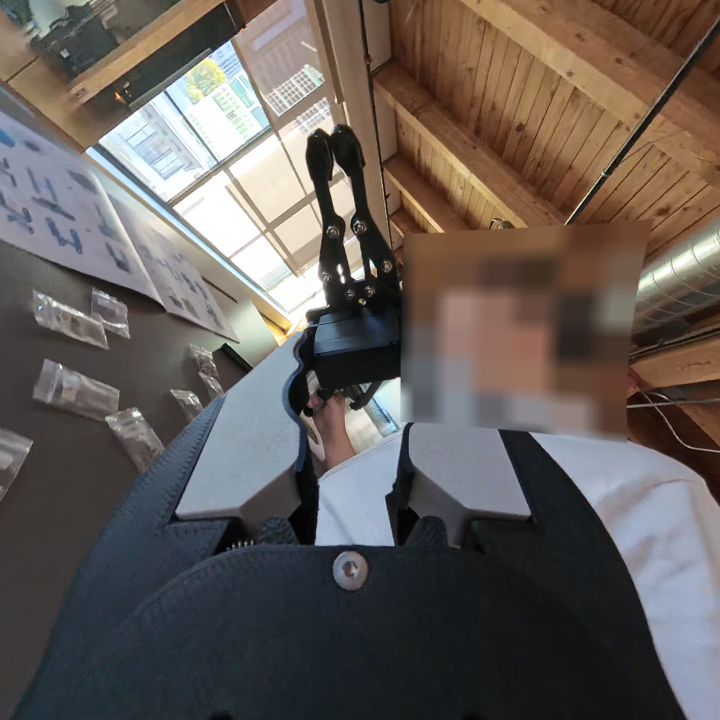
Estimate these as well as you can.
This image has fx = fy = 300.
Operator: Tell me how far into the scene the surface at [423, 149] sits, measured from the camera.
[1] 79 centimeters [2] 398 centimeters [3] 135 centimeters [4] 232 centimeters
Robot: [2]
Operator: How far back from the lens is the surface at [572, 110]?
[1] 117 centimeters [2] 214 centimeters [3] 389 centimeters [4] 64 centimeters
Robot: [2]
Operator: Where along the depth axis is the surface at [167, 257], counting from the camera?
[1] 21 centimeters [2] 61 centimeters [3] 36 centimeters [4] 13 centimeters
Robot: [2]
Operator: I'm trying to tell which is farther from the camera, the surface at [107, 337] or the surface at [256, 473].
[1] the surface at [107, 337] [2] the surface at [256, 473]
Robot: [1]
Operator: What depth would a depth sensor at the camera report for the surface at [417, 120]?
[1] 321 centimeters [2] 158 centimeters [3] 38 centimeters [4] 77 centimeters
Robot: [1]
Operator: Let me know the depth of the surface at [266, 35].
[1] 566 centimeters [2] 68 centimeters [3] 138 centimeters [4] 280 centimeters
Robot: [4]
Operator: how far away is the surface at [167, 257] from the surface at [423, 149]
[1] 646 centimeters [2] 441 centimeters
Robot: [2]
